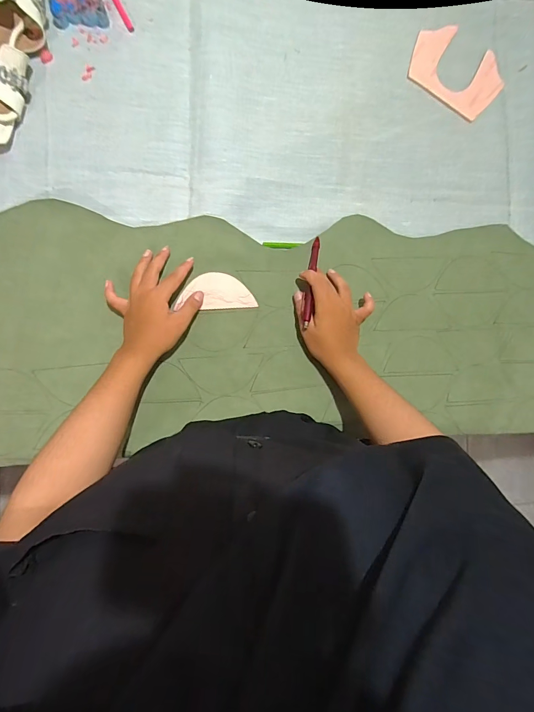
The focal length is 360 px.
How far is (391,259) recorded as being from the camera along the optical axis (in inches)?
21.33

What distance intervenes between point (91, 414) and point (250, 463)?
22.2 cm

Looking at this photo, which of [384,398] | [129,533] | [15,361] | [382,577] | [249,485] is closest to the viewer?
[382,577]

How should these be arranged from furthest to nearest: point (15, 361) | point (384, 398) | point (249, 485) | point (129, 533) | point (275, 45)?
point (275, 45)
point (15, 361)
point (384, 398)
point (249, 485)
point (129, 533)

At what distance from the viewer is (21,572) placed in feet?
0.66

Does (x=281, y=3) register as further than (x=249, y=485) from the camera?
Yes

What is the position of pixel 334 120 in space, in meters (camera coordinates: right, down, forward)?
(0.099, -0.348, 0.538)

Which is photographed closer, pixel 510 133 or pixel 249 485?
pixel 249 485

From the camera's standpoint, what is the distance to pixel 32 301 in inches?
19.05

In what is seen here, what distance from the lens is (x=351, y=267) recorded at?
53.4 centimetres

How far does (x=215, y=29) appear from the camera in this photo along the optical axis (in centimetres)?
52.4

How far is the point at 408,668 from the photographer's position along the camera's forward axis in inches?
5.85

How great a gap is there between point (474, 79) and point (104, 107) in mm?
567

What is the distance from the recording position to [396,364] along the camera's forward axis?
0.54 m

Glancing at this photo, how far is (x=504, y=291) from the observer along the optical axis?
561 mm

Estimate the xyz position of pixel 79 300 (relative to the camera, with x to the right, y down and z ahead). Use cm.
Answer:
(-25.4, -7.5, 49.2)

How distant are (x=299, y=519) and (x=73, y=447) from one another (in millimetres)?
270

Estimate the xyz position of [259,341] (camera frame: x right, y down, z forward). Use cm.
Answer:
(-1.1, -2.1, 51.7)

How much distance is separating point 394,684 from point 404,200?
57.6cm

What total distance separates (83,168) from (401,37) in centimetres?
51.2

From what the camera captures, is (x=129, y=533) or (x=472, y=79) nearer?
(x=129, y=533)

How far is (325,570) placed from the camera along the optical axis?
0.575ft

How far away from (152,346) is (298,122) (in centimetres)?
39.1
